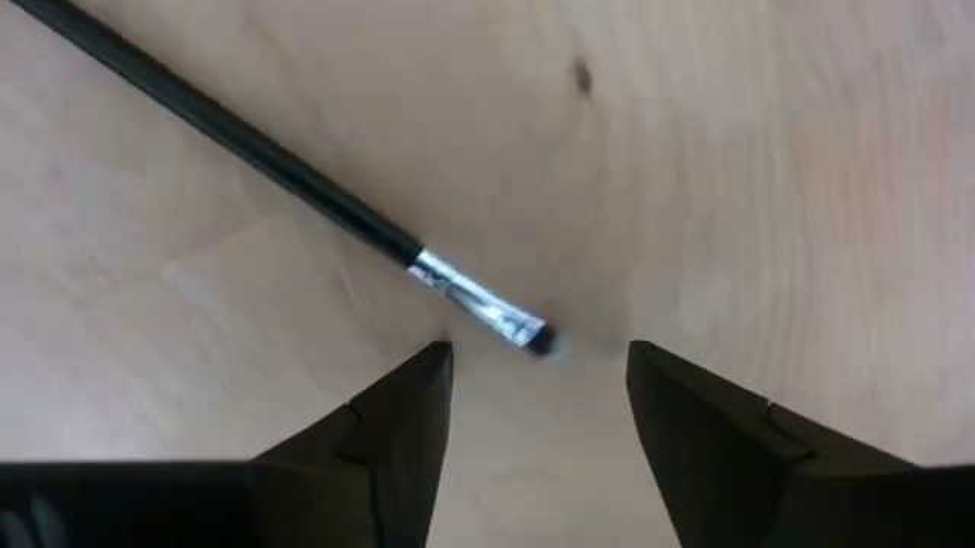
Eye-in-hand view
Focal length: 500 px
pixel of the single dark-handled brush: column 305, row 174
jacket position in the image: not in the image
